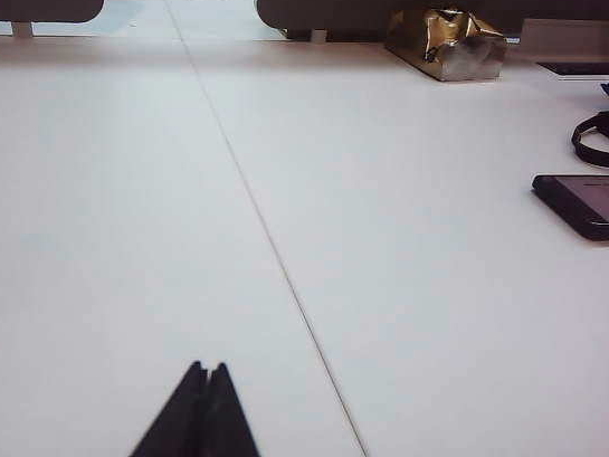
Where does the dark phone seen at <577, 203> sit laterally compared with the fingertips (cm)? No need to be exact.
25 centimetres to the right.
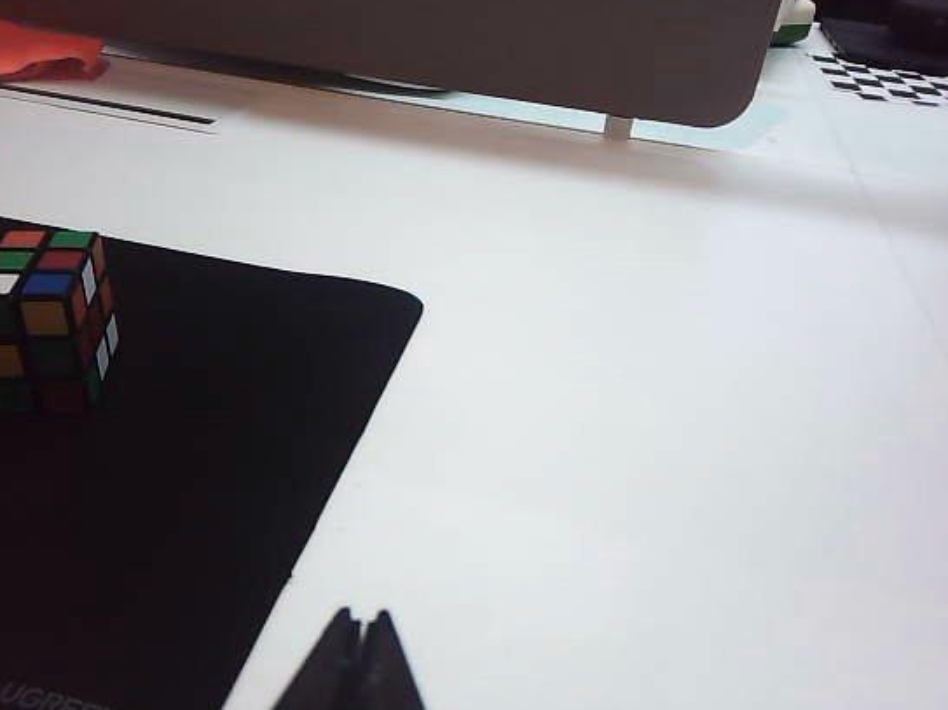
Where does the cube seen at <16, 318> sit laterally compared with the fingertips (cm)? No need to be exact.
15 centimetres to the left.
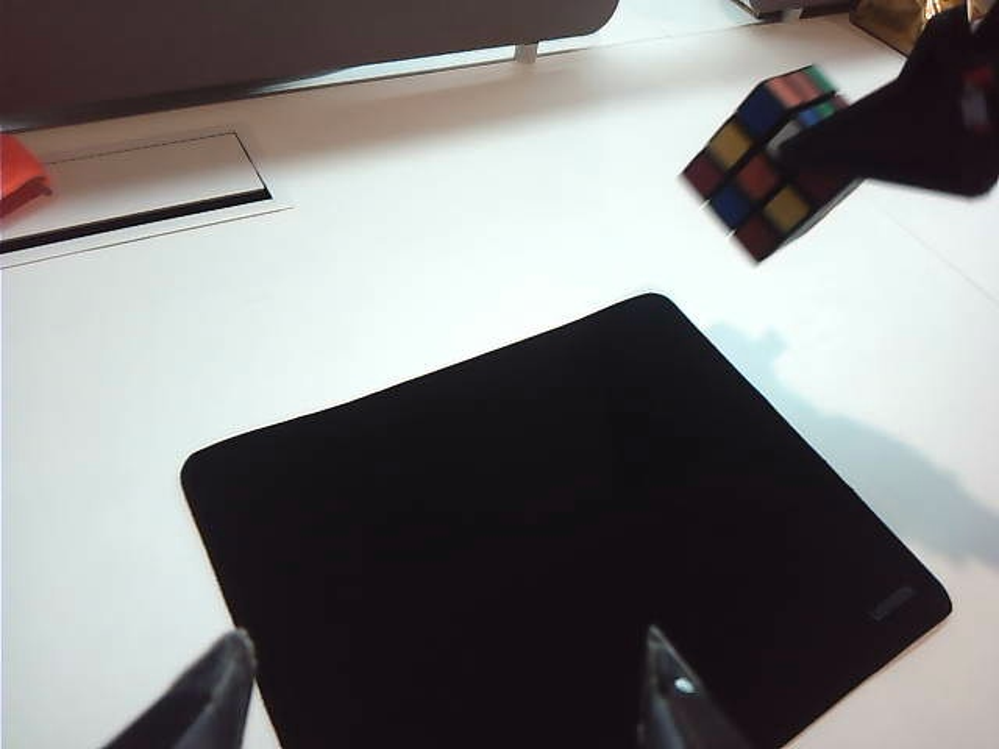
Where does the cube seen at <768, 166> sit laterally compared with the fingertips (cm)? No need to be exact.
12 centimetres to the right.
